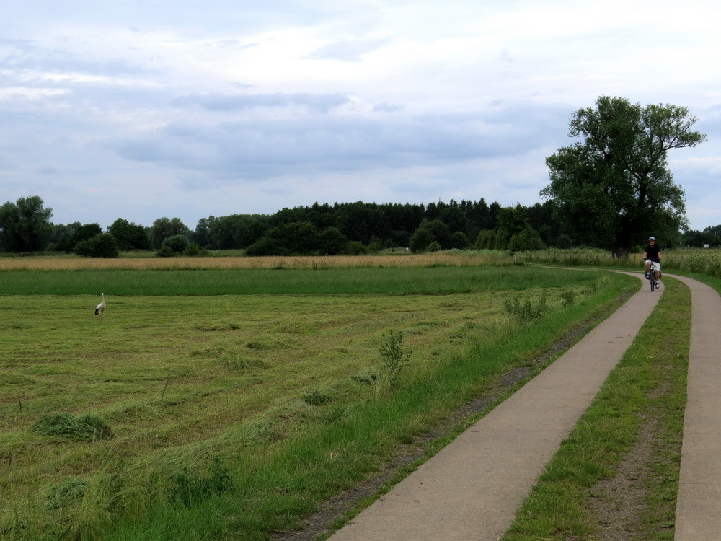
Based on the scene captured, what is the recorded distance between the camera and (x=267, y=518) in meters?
5.27

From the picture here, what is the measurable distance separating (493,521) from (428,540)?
530 mm

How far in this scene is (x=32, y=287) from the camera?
41.8m

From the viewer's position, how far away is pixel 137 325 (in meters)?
22.8

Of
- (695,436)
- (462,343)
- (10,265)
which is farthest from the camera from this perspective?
(10,265)

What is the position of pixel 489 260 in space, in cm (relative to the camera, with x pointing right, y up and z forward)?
(1113, 84, 6644)

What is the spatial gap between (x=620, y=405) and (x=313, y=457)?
3726 mm

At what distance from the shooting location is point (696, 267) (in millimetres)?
42719

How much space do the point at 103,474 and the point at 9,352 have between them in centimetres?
1120

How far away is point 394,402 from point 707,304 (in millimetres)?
15177

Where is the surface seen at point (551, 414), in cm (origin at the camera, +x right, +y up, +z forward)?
(207, -155, 830)

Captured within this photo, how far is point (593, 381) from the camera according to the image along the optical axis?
1022cm

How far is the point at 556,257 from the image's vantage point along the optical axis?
71.0 metres

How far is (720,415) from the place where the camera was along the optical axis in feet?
26.1

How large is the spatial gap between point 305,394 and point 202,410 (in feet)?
4.74

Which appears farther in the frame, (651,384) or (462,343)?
(462,343)

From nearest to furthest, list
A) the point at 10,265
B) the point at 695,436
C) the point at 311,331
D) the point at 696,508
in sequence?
the point at 696,508 < the point at 695,436 < the point at 311,331 < the point at 10,265

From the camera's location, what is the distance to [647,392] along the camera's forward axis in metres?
9.40

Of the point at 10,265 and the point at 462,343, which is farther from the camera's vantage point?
the point at 10,265

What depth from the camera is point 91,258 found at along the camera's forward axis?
76.9m

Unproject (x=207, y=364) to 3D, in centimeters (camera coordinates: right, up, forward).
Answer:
(-292, -179, 1464)

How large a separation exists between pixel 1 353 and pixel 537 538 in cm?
1433

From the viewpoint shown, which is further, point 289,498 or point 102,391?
point 102,391
